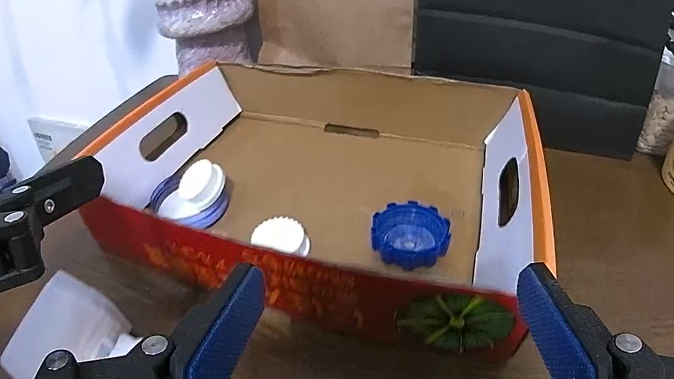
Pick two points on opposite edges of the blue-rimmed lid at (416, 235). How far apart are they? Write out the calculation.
True size ≈ 5.2 cm
Endpoints: (371, 235), (450, 235)
Size in the image = 450 - 371 = 79 px
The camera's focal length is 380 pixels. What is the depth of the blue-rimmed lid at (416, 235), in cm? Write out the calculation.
Depth = focal length × true size / size in the image = 380 × 5.2 / 79 = 25.0 cm
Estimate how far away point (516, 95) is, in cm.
32.6
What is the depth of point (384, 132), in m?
0.380
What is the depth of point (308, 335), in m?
0.201
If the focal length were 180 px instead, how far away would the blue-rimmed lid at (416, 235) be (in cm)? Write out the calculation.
Depth = focal length × true size / size in the image = 180 × 5.2 / 79 = 11.8 cm
